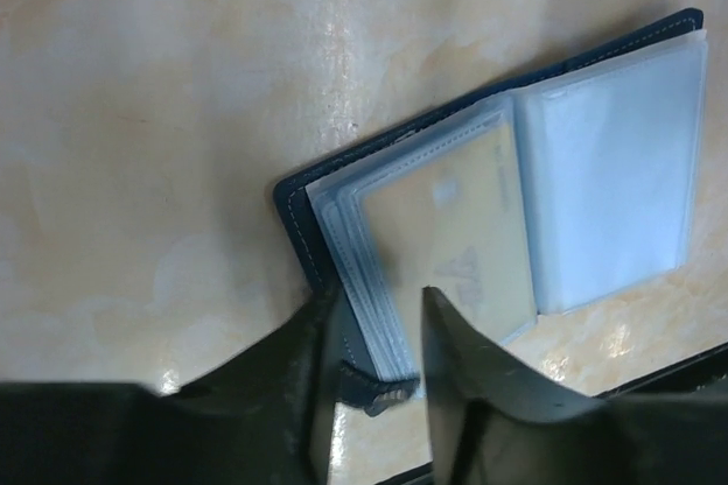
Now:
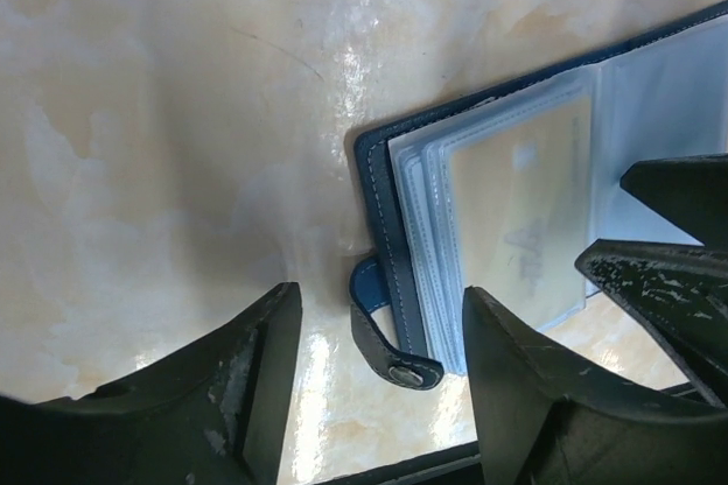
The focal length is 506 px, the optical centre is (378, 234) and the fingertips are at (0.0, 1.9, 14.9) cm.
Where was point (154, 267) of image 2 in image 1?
[82, 349]
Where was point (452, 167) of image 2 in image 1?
[368, 208]
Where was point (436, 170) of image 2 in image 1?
[353, 213]
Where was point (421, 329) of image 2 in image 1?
[369, 359]
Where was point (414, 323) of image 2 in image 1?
[361, 355]
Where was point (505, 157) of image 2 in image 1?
[425, 194]
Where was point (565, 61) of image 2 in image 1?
[483, 87]
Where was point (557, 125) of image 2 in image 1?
[477, 156]
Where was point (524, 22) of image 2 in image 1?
[433, 58]
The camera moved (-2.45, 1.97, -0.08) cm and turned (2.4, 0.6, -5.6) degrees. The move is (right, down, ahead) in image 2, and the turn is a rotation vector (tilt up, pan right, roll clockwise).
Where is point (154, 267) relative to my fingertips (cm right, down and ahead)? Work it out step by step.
Match in image 1: (82, 349)
Lens distortion: small
With the camera's turn undone = (82, 349) rotated by (-2.4, -0.6, 5.6) degrees = (61, 342)
Parallax in x = 61 - 154 = -93 px
Pixels from centre = 61 - 378 = -317 px
Depth = (focal length × move right - pixels from centre × move ahead) / parallax = (506 × (-2.45) - (-317) × (-0.08)) / (-93) = (-1239.7 - 25.36) / (-93) = -1265.06 / (-93) = 13.6 cm
Right of the camera = (x - centre x) × depth / focal length = (154 - 378) × 13.6 / 506 = -6.0 cm
Down from the camera = (y - centre y) × depth / focal length = (267 - 234) × 13.6 / 506 = 0.9 cm
From the fingertips = (right, down, depth) - fingertips = (-6.0, 0.9, 13.6) - (0.0, 1.9, 14.9) = (-6.0, -1.0, -1.3) cm
Between the fingers? no
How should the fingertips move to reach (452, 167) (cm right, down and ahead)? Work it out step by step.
Match in image 1: (368, 208)
Lens distortion: small
With the camera's turn undone = (368, 208) rotated by (-2.4, -0.6, 5.6) degrees = (364, 228)
Parallax in x = 364 - 452 = -88 px
Pixels from centre = 364 - 378 = -14 px
Depth = (focal length × move right - pixels from centre × move ahead) / parallax = (506 × (-2.45) - (-14) × (-0.08)) / (-88) = (-1239.7 - 1.12) / (-88) = -1240.82 / (-88) = 14.1 cm
Right of the camera = (x - centre x) × depth / focal length = (452 - 378) × 14.1 / 506 = 2.1 cm
Down from the camera = (y - centre y) × depth / focal length = (167 - 234) × 14.1 / 506 = -1.9 cm
From the fingertips = (right, down, depth) - fingertips = (2.1, -1.9, 14.1) - (0.0, 1.9, 14.9) = (2.1, -3.8, -0.8) cm
Between the fingers? no
